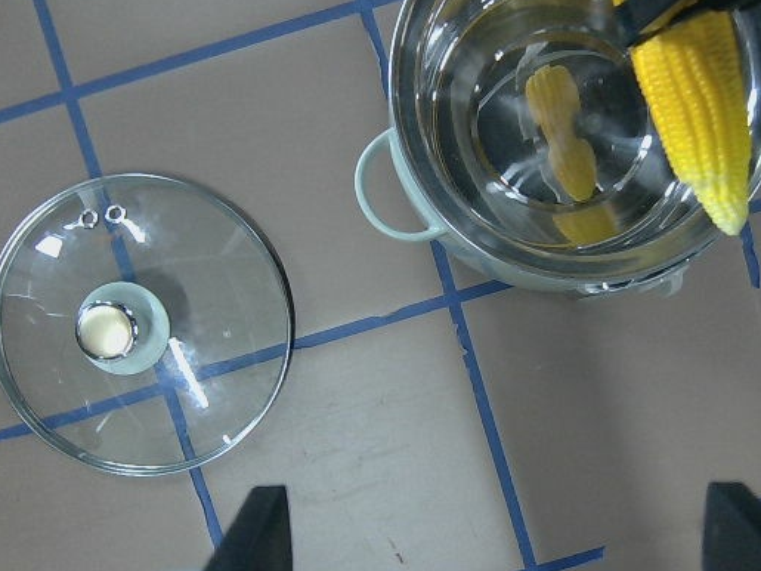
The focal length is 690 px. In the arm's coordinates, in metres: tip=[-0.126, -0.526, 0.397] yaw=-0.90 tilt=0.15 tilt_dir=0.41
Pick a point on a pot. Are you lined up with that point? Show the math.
Pot: at (466, 144)
Spot straight below the gripper: (454, 349)
Offset right in the picture: about 0.009 m
Offset up in the picture: about 0.153 m
Picture right, in the arm's axes = (cos(yaw), sin(yaw)) = (cos(-0.90), sin(-0.90)) = (0.622, -0.783)
Picture up, in the arm's axes = (-sin(yaw), cos(yaw)) = (0.783, 0.622)
Move = offset right * picture right + offset up * picture up = 0.009 * (0.622, -0.783) + 0.153 * (0.783, 0.622) = (0.125, 0.088) m
Target = tip + move = (-0.126, -0.526) + (0.125, 0.088) = (-0.001, -0.438) m
Distance to move = sqrt(0.125^2 + 0.088^2) = 0.153 m
Lined up (within 0.02 m)? 0.153 >= 0.02, so no
